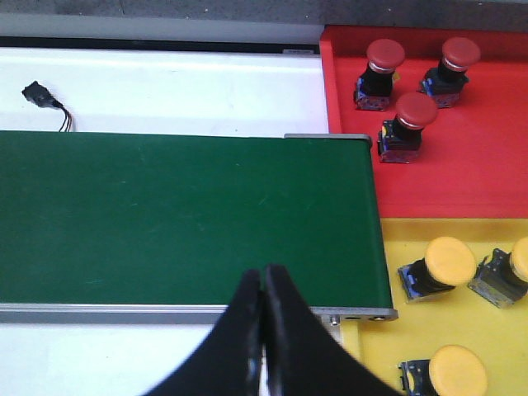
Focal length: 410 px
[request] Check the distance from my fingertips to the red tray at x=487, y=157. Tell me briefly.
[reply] Something like 16.0 inches.
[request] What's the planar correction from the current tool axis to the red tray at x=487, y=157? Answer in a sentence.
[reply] Go 9.3 inches right and 2.1 inches down.
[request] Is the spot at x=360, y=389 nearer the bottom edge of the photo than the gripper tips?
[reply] Yes.
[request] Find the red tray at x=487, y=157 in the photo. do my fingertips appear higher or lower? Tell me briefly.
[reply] The fingertips are lower in the photo.
